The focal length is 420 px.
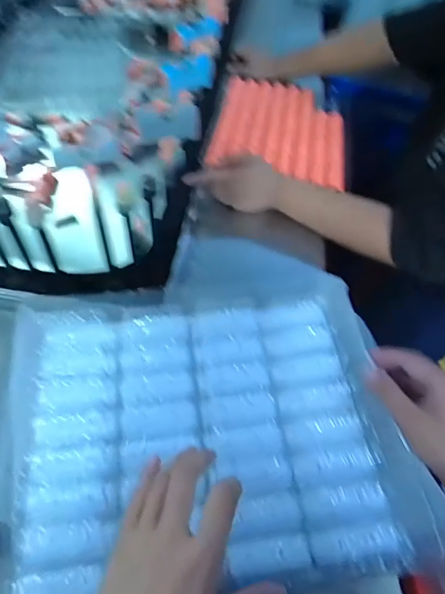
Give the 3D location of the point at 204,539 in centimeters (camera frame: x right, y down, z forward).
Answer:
(-1.2, 15.9, 29.0)

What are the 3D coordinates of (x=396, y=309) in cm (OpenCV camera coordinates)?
(31.4, 2.1, 78.2)

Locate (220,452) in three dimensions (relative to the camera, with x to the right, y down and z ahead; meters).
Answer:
(-0.003, 0.151, 0.426)

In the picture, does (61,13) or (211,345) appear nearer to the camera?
(211,345)

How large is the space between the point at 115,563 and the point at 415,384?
0.296 metres

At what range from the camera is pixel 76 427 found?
40.7cm

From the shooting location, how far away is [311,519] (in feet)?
1.271

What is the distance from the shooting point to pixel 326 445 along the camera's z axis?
1.370 feet

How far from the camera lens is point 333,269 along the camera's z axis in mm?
832

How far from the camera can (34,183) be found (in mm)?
741

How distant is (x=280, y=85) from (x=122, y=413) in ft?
2.770

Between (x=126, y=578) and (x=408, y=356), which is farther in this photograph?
(x=408, y=356)

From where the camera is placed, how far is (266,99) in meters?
0.929

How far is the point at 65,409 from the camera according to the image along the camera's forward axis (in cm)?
41.4

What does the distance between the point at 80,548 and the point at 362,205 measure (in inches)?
23.56

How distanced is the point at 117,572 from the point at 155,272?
410 millimetres

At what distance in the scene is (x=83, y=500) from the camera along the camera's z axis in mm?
381

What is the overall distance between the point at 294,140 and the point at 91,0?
897mm

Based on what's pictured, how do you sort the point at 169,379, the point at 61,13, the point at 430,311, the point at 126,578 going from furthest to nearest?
the point at 61,13, the point at 430,311, the point at 169,379, the point at 126,578

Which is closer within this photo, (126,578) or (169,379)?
(126,578)

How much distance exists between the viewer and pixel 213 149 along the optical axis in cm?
81.3

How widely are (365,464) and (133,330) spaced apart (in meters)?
0.260

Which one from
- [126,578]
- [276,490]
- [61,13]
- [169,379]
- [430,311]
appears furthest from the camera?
[61,13]
